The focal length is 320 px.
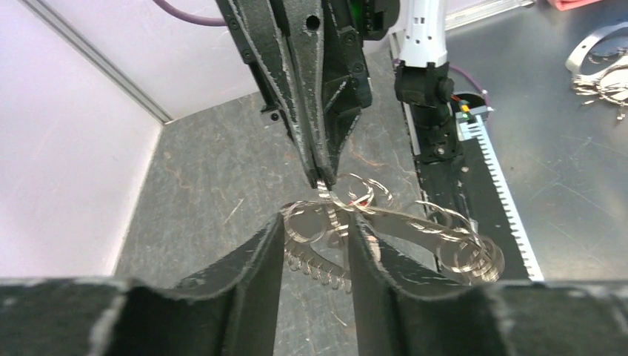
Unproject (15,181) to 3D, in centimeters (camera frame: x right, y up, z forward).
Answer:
(-59.9, -0.4, 62.4)

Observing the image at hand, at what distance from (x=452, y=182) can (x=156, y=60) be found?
803mm

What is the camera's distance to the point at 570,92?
546mm

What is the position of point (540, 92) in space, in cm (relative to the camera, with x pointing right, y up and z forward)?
(39.6, 15.5, 56.8)

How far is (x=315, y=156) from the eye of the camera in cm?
14.9

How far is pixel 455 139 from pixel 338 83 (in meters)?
0.445

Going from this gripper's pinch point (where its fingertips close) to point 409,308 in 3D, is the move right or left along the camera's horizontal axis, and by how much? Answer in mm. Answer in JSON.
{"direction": "right", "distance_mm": 16}

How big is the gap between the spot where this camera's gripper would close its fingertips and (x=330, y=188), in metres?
0.016

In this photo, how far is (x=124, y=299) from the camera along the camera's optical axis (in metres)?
0.034

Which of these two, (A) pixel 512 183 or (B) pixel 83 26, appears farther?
(B) pixel 83 26

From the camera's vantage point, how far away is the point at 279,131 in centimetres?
77.3

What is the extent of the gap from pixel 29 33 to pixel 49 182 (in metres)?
0.336

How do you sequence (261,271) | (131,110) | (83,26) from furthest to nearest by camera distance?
(131,110), (83,26), (261,271)

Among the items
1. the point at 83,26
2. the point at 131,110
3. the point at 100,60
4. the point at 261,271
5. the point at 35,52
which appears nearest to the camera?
the point at 261,271

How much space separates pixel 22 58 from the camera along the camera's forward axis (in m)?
0.683

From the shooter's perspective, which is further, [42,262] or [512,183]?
[42,262]

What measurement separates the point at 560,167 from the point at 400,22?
1.667ft

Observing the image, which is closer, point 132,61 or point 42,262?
point 42,262

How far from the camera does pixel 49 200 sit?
2.205 feet

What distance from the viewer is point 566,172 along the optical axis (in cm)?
48.1

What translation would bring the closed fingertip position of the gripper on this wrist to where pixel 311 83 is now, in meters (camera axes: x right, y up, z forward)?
(-0.002, 0.065, 0.007)

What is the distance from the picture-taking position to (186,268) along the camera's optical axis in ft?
2.178

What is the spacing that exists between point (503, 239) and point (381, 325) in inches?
18.61

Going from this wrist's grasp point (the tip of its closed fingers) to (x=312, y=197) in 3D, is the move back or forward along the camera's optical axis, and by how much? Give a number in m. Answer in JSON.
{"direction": "forward", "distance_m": 0.484}

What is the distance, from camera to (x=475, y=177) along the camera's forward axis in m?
0.531

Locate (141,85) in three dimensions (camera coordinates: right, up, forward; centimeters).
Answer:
(-51.7, 27.2, 92.6)

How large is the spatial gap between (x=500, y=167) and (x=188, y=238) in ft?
2.077
